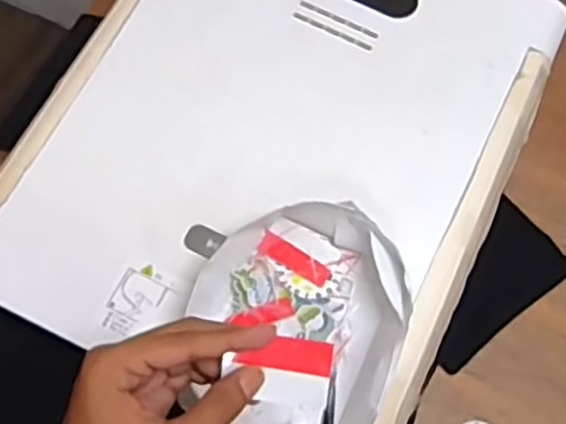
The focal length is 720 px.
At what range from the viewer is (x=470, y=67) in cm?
67.5

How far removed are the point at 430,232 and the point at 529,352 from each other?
248 millimetres

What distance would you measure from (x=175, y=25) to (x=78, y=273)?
251 mm

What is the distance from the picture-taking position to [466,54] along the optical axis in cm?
67.8

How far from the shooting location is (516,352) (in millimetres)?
780

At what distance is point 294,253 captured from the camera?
60.7cm

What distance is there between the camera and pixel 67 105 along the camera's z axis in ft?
2.159

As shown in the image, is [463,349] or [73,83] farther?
[463,349]

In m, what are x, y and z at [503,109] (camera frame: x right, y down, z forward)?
(0.206, -0.096, 0.667)

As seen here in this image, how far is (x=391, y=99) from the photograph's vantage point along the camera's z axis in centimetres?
66.4

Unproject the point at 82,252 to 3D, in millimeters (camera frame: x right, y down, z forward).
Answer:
(-168, 33, 611)

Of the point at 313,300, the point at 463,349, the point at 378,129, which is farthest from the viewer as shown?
the point at 463,349

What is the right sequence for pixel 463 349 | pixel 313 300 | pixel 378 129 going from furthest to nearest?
pixel 463 349
pixel 378 129
pixel 313 300

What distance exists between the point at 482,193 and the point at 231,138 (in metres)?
0.232

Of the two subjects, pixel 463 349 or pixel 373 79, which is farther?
pixel 463 349

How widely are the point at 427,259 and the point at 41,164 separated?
13.54 inches

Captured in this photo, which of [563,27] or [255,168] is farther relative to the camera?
[563,27]

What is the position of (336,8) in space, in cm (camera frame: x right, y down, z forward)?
(5.2, -19.9, 70.1)

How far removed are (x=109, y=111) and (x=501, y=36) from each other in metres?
0.376

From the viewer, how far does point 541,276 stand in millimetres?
795

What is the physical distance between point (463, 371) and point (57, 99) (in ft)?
1.610

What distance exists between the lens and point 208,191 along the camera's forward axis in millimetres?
637

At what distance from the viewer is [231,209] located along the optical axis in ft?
2.073
